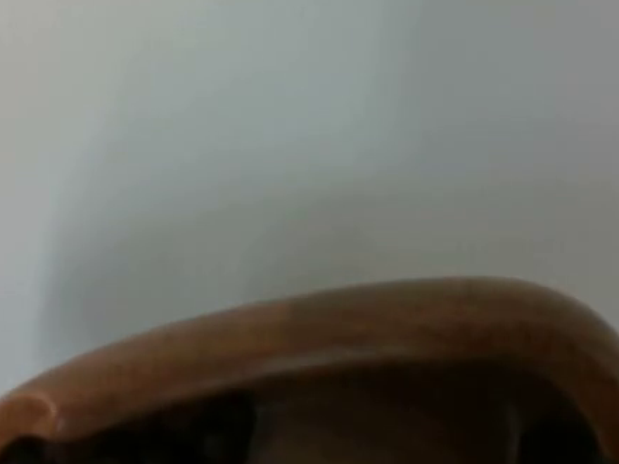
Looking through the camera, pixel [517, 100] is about 6.6 in away.
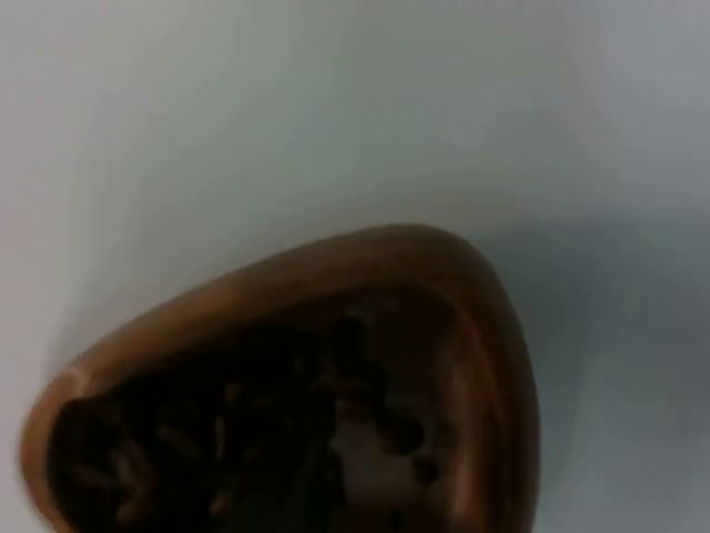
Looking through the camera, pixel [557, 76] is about 5.6 in away.
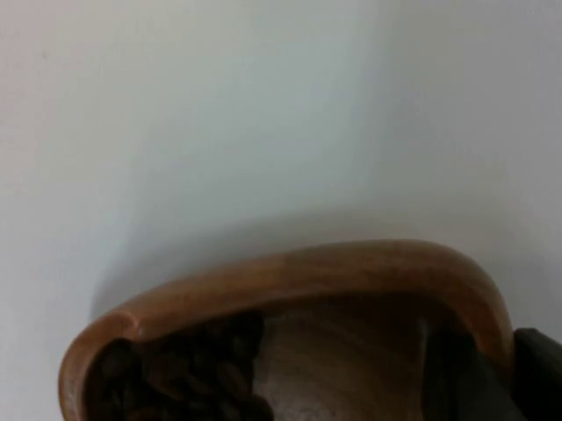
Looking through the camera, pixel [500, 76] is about 5.0 in away.
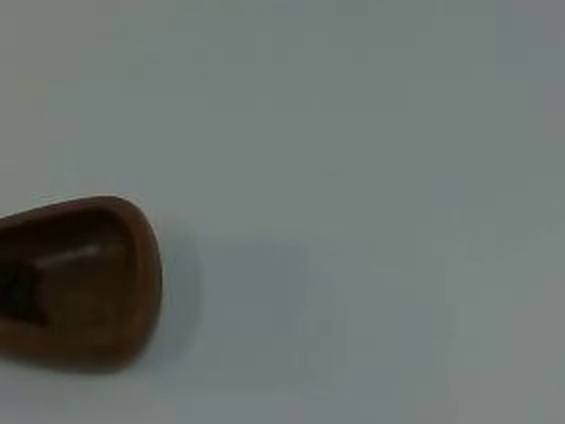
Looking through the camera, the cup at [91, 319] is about 18.5 in away.
